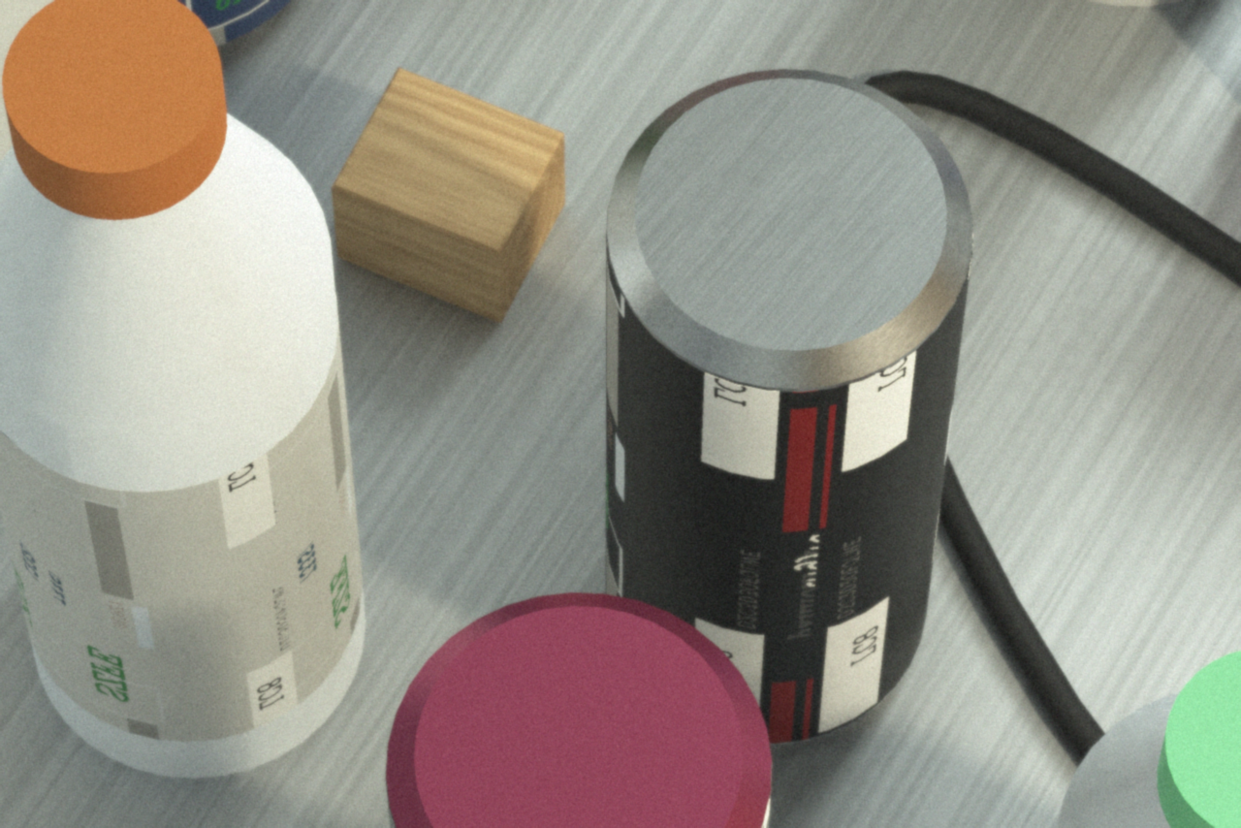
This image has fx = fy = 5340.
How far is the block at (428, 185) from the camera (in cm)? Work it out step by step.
Physical size ~ 3.8 cm
Endpoints: (350, 154), (548, 234)
Size in the image = sqrt((548 - 350)**2 + (234 - 154)**2) = 214 px
Distance = focal length * physical size / size in the image = 5340 * 3.8 / 214 = 94.8 cm
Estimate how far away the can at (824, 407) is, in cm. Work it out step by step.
Physical size ~ 5.2 cm
Endpoints: (606, 407), (952, 407)
Size in the image = 952 - 606 = 346 px
Distance = focal length * physical size / size in the image = 5340 * 5.2 / 346 = 80.3 cm
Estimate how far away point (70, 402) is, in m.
0.761
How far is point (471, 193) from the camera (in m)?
0.894
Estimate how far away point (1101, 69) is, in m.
0.935
